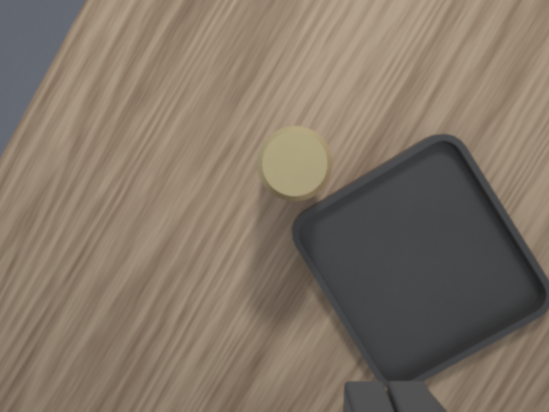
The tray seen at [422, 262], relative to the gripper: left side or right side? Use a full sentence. The lateral correction needed for the tray seen at [422, 262] is to the right.
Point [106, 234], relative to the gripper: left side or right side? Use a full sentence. The lateral correction needed for point [106, 234] is to the left.
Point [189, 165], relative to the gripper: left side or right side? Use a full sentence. The lateral correction needed for point [189, 165] is to the left.
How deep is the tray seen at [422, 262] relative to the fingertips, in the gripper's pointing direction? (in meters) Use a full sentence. The along-axis distance from the fingertips to the tray seen at [422, 262] works out to 0.355 meters.
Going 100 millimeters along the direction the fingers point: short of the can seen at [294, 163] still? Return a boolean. true
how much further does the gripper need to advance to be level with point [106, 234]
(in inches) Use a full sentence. To be level with point [106, 234], the gripper must still advance 14.9 inches.
